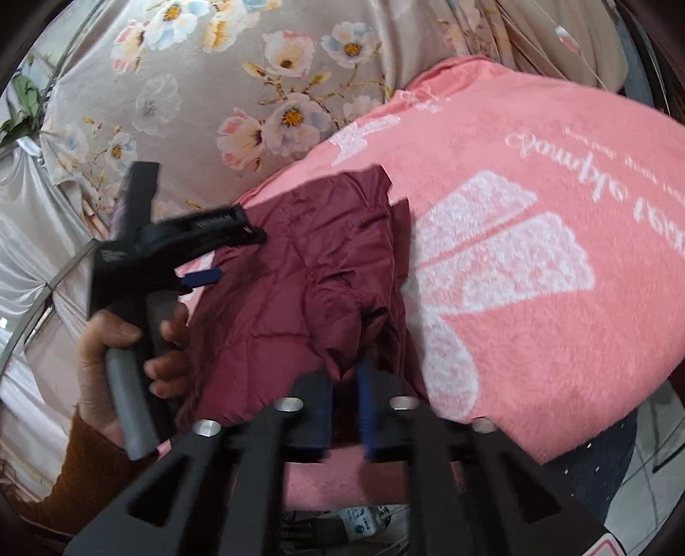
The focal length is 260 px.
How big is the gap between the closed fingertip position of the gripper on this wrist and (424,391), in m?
0.06

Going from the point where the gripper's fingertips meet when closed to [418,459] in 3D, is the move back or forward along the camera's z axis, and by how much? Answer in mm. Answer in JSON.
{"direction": "back", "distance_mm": 74}

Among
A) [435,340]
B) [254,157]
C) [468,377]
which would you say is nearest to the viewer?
[468,377]

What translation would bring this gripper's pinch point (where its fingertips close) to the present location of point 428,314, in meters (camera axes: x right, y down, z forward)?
(0.061, -0.017, 0.059)

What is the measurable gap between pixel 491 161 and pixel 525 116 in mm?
156

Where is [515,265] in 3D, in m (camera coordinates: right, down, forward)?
(0.124, -0.016, 0.163)

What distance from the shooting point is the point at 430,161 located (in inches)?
13.35

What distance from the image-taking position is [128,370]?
121mm

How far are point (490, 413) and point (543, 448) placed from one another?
3.9 centimetres

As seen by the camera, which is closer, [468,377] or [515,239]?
[468,377]

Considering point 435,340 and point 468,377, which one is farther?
point 435,340

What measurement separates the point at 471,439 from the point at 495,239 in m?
0.17

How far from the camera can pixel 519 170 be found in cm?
21.7

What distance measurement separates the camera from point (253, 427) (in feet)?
0.22

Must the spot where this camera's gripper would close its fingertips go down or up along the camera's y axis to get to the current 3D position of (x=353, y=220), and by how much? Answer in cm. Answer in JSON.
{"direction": "up", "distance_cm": 8.7}

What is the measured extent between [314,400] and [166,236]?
0.471 feet

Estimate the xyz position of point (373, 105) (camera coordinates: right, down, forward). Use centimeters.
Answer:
(9.4, -59.0, 71.2)

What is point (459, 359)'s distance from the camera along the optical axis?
0.493ft

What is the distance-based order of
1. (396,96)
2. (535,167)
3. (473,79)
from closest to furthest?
(535,167) < (473,79) < (396,96)

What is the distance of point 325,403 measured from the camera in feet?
0.28

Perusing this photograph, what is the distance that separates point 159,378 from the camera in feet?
0.45

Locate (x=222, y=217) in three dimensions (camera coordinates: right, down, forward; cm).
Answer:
(-9.2, -5.3, 18.2)

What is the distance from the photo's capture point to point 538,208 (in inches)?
6.95

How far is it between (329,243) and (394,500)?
18.4 centimetres

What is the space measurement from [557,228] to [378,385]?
0.18 meters

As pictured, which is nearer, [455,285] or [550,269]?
[550,269]

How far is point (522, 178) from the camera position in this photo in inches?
8.21
